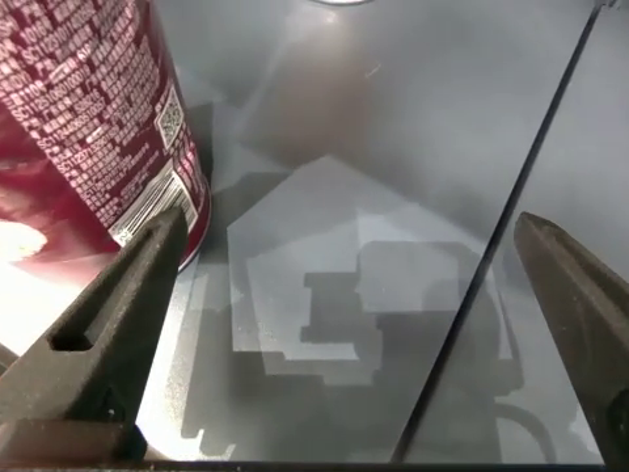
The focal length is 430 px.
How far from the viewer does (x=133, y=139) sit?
0.099 meters

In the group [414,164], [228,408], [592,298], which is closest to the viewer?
[592,298]

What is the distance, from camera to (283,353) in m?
0.151

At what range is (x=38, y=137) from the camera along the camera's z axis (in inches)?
3.17

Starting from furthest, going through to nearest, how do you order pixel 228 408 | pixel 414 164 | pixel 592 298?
pixel 414 164 → pixel 228 408 → pixel 592 298

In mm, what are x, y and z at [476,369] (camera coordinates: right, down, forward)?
(59, 49, 155)

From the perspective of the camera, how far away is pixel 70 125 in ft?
0.274

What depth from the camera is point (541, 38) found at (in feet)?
0.718

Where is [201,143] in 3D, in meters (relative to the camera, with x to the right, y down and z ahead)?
(-0.049, -0.040, 0.187)

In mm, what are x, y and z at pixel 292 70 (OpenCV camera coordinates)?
(-10, -81, 208)

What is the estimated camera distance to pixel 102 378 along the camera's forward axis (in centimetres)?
7.5

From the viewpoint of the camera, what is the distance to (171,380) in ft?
0.471

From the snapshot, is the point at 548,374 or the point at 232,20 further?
the point at 232,20

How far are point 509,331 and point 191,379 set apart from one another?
11.7 centimetres

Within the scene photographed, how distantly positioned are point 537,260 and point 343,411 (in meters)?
0.080

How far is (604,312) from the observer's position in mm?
83

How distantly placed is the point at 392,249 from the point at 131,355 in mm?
110

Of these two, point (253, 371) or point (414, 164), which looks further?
point (414, 164)

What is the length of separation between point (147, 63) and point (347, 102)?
123 mm

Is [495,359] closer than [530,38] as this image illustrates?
Yes

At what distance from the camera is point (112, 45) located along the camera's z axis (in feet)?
0.266

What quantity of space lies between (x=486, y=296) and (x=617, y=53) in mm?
159
